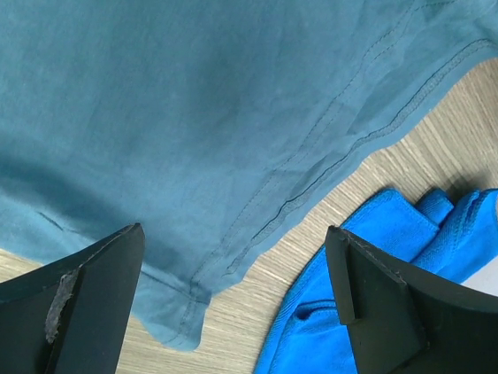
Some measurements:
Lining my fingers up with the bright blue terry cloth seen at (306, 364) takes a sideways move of 0.063 m right.
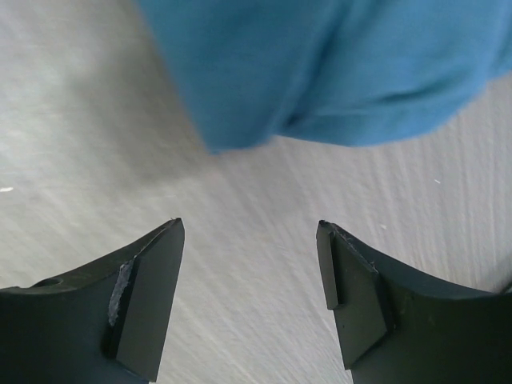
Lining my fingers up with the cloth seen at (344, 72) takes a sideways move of 0.038 m right.
